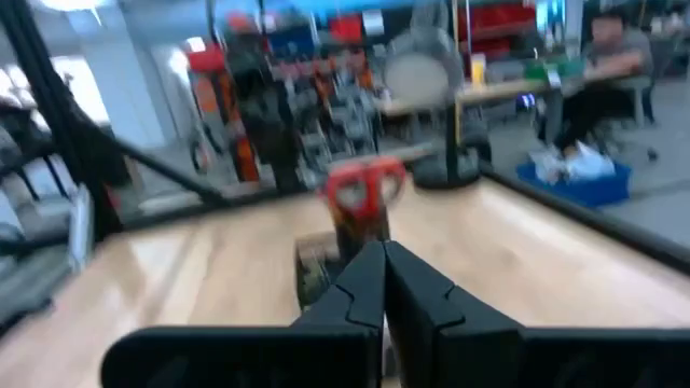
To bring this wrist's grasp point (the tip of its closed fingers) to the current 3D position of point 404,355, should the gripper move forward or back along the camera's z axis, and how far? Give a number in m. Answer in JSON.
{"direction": "back", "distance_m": 0.031}

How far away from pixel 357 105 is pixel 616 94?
1982 millimetres

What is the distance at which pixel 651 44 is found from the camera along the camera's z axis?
2.52 metres

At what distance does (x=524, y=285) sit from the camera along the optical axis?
358mm

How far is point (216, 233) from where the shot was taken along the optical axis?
0.60 m

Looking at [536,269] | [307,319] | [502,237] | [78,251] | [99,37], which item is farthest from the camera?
[99,37]

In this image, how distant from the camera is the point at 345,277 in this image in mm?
78

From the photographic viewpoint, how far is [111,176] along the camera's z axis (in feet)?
2.19

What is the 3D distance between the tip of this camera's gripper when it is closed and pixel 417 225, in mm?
418

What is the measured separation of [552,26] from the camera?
391.2cm

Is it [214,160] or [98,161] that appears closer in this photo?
[98,161]

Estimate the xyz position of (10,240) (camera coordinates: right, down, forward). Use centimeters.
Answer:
(-62.9, 8.4, 64.7)

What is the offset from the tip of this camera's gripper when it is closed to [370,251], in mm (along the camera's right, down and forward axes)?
(-4, -3, -14)

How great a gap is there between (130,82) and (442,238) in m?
4.95

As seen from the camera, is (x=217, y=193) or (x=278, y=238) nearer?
(x=278, y=238)

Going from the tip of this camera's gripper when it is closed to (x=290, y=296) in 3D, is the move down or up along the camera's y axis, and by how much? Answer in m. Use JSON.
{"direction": "down", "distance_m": 0.098}

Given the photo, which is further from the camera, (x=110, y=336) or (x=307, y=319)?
(x=110, y=336)

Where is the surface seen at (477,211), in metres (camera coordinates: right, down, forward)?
(0.199, 0.024, 0.532)

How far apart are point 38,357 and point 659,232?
98.66 inches

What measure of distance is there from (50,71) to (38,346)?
0.43 m

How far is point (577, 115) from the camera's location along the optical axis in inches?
103.56

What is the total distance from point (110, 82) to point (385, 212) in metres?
5.06

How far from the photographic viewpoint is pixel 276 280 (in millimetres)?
436

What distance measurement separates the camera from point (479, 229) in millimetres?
482

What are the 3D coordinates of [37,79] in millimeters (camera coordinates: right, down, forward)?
(-498, -188, 556)

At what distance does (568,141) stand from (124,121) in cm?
478.7

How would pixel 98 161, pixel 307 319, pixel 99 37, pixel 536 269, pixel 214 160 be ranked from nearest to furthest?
1. pixel 307 319
2. pixel 536 269
3. pixel 98 161
4. pixel 214 160
5. pixel 99 37
